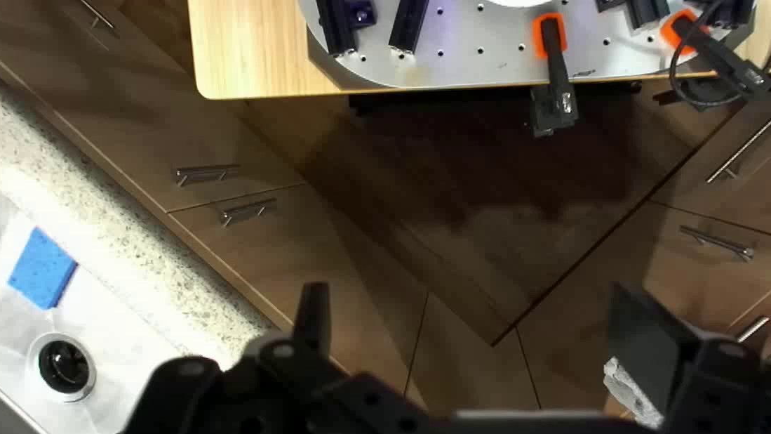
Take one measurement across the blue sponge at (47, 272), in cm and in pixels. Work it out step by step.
Actual size: about 8.4 cm
Endpoints: (18, 258), (67, 282)
Size in the image = sqrt((67 - 18)^2 + (282 - 258)^2) = 55 px
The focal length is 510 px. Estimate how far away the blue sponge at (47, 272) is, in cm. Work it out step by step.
Distance = focal length * actual size / size in the image = 510 * 8.4 / 55 = 77.9 cm
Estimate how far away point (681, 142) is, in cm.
119.8
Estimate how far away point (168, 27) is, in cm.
135.5
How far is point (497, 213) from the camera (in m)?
1.30
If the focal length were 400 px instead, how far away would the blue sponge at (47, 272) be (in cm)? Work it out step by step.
Distance = focal length * actual size / size in the image = 400 * 8.4 / 55 = 61.1 cm
